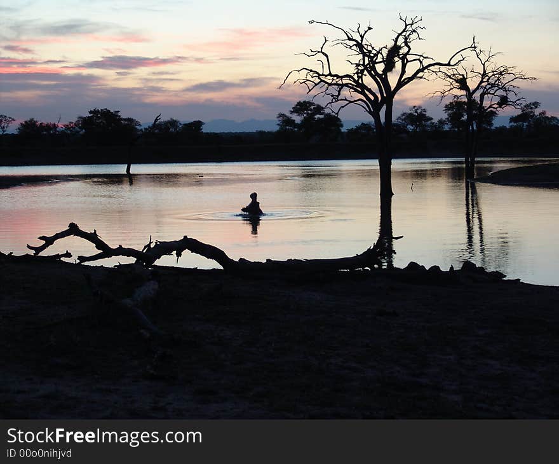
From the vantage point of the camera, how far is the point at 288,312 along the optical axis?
9797 millimetres

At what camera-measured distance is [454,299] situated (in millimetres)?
10953

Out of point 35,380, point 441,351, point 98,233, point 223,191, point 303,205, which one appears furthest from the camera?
point 223,191

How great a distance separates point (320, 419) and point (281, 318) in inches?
133

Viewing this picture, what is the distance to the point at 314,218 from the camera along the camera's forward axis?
27.6 metres

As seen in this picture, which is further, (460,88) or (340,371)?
(460,88)

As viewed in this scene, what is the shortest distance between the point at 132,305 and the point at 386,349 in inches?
109

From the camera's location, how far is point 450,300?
1091 centimetres

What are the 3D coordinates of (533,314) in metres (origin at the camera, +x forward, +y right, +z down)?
(9.94, 3.18, 1.03)

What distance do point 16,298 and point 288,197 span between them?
2876 cm

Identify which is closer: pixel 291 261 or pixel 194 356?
pixel 194 356

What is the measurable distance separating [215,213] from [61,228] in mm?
7168

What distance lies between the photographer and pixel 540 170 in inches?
2020

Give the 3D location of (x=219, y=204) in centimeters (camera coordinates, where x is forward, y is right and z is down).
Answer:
(3522, -267, -123)

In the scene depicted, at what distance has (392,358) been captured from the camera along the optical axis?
790cm

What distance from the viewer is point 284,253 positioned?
18406 mm

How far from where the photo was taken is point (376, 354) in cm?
802

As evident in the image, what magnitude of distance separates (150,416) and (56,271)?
6739 mm

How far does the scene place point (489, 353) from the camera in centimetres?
818
